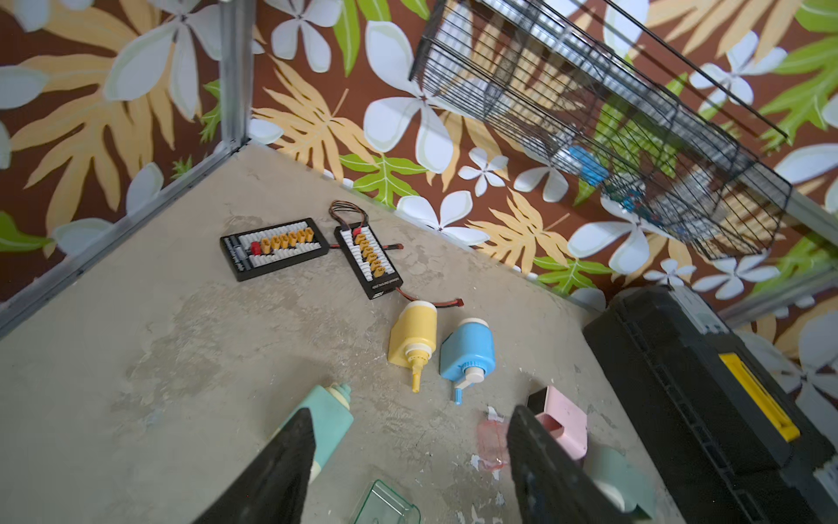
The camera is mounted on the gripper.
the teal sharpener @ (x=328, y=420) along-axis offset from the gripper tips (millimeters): 126
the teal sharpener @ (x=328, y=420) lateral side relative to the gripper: left
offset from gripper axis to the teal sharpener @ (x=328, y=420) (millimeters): left 85 and down 174
